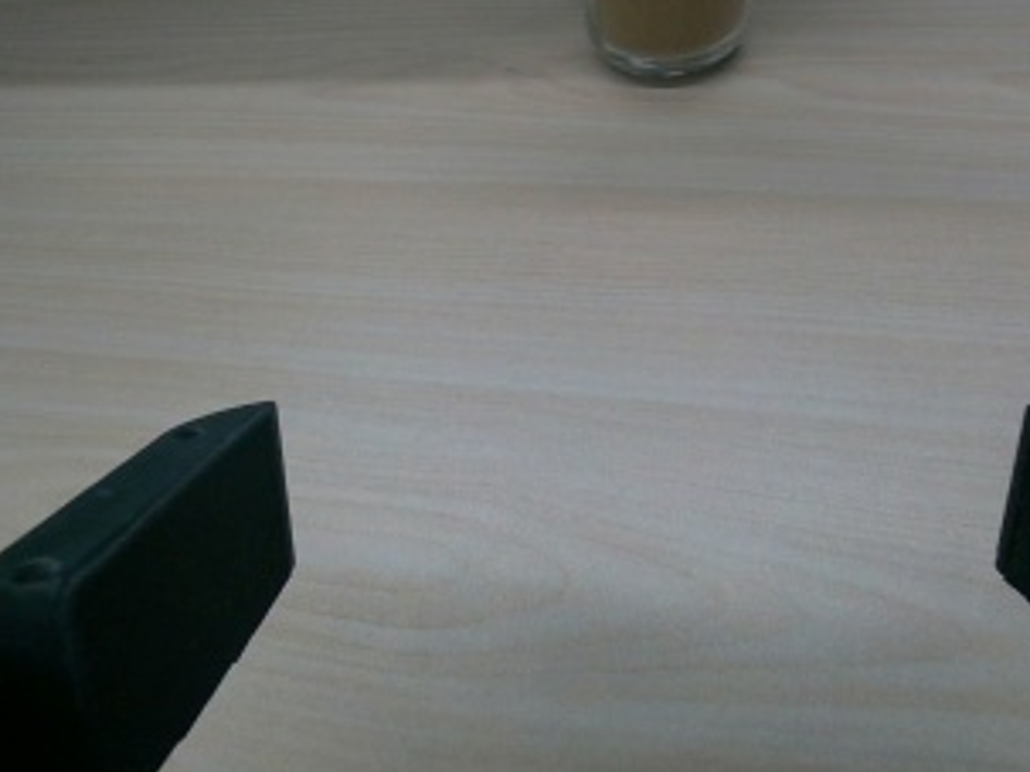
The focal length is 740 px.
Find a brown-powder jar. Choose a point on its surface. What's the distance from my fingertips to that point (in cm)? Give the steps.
Where the fingertips would meet: at (631, 430), depth: about 11.2 cm
Brown-powder jar: at (661, 8), depth: about 22.7 cm
Ahead = object depth - fingertip depth = 22.7 - 11.2 = 11.5 cm
Right of the fingertips: about 1.9 cm
Down from the fingertips: about -12.2 cm
Total distance = sqrt(ahead^2 + right^2 + down^2) = sqrt(11.5^2 + 1.9^2 + (-12.2)^2) = 16.9 cm
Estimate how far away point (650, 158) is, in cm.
22.2
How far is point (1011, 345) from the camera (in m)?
0.165
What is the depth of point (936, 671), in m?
0.124
